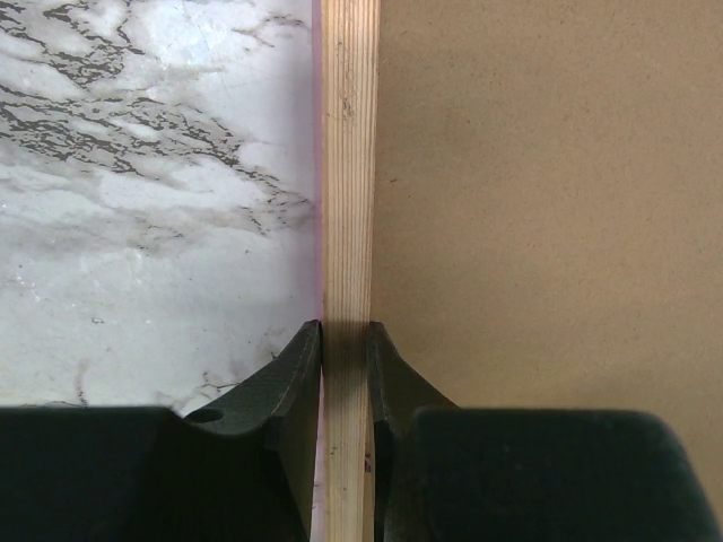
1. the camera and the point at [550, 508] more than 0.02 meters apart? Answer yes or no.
yes
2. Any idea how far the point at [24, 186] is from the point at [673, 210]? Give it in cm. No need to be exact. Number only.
22
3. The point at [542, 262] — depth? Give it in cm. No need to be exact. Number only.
16
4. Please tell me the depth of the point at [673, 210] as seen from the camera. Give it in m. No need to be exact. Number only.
0.17
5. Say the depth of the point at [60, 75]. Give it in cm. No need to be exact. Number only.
12
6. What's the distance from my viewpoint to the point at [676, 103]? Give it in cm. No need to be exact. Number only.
15
